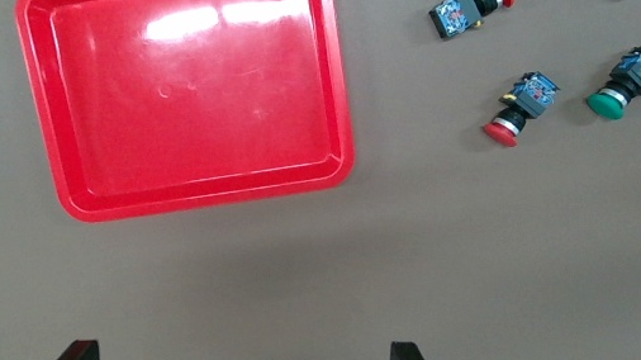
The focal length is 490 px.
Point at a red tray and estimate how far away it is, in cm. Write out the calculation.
Pixel: (188, 75)
Endpoints: (35, 104), (340, 57)
Apparent span = √((340 − 35)² + (104 − 57)²) = 309 px
Physical span ≈ 33.1 cm
Depth = focal length × physical span / apparent span = 490 × 33.1 / 309 = 52.5 cm
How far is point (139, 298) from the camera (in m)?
0.592
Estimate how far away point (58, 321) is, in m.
0.600
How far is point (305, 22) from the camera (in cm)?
53.0
